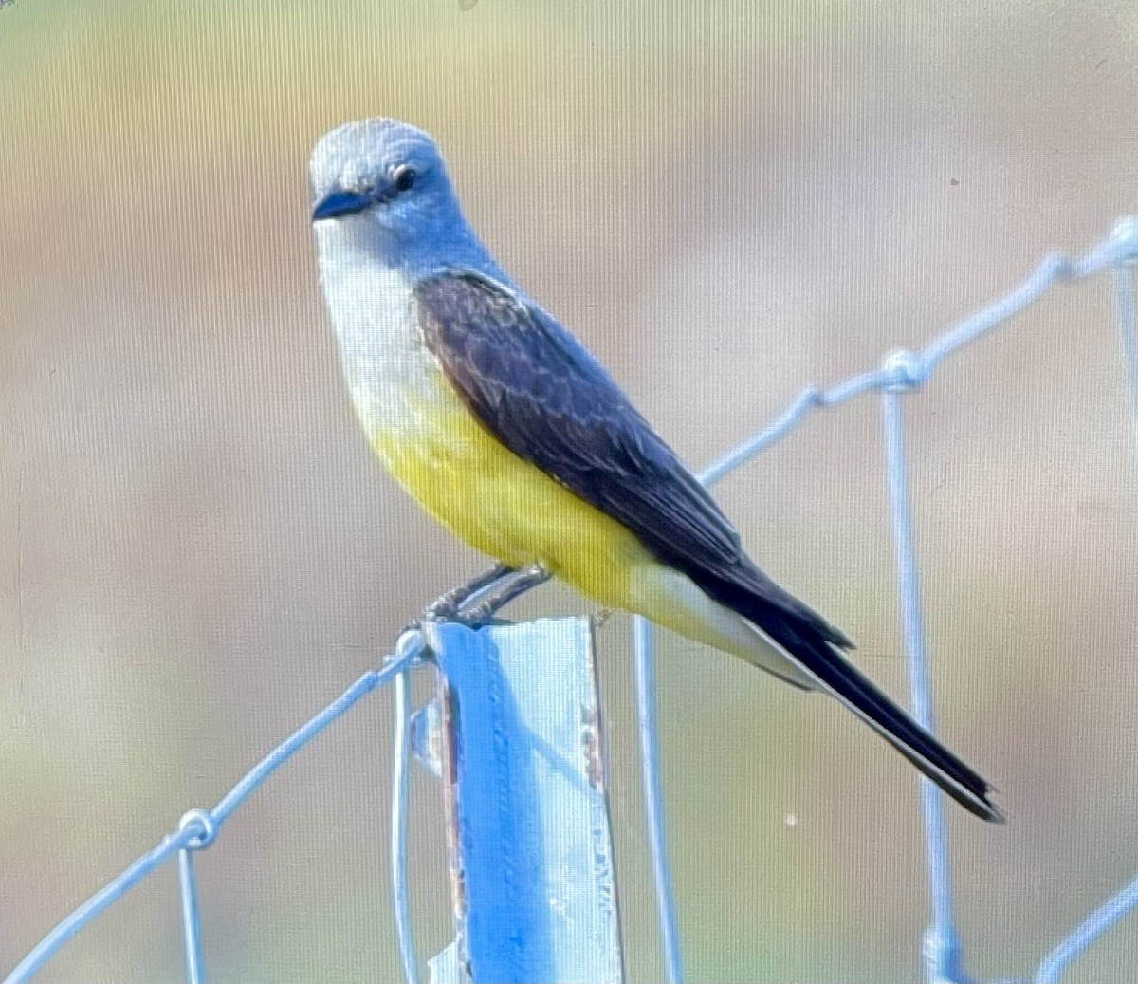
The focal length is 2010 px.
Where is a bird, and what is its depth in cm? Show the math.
Pixel: (548, 436)
Endpoints: (309, 175), (998, 818)
Apparent size = √((998 − 309)² + (818 − 175)²) = 942 px
Physical size ≈ 20.3 cm
Depth = focal length × physical size / apparent size = 2010 × 20.3 / 942 = 43.3 cm
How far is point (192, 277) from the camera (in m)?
0.426
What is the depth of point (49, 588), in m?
0.434
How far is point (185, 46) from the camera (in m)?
0.426
